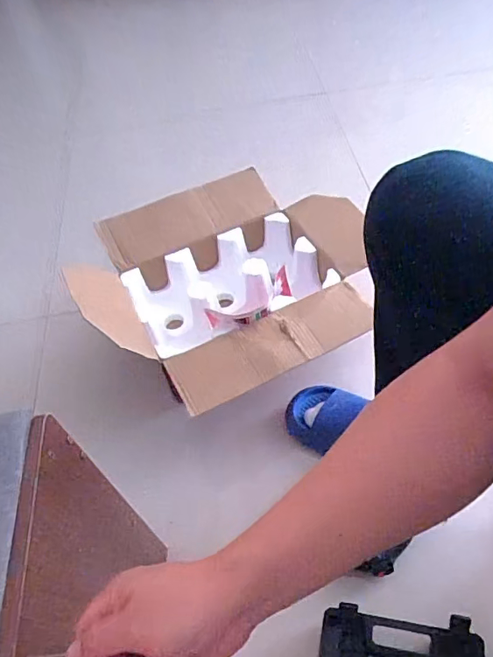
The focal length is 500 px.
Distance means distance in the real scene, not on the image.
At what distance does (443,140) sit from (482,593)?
6.262ft

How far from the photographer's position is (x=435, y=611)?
25.87 inches

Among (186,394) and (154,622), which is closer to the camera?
(154,622)

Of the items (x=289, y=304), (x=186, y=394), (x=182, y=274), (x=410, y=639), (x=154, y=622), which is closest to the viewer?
(x=154, y=622)

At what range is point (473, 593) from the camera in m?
0.660

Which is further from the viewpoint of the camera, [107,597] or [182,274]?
[182,274]

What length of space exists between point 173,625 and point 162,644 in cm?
1.2

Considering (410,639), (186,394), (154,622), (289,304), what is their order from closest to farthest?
(154,622), (410,639), (186,394), (289,304)

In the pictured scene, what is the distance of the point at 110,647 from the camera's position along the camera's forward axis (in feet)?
0.996

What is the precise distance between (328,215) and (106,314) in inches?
19.85

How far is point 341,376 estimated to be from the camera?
0.818m

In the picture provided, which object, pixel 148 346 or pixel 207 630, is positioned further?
pixel 148 346

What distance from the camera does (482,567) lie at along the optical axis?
0.673m

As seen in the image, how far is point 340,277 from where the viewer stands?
902 millimetres

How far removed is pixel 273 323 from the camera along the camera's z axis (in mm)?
852

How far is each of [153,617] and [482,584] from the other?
0.568m

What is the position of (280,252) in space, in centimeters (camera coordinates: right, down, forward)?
(7.3, -15.4, 104.7)

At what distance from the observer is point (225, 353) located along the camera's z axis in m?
0.809

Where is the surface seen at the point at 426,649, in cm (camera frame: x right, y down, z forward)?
(23.7, 42.2, 59.9)

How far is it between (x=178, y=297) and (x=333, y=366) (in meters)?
0.379

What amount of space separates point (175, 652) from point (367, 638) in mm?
434

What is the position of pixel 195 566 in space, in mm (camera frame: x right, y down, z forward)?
(-34, 161, 322)

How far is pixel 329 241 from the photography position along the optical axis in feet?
3.449
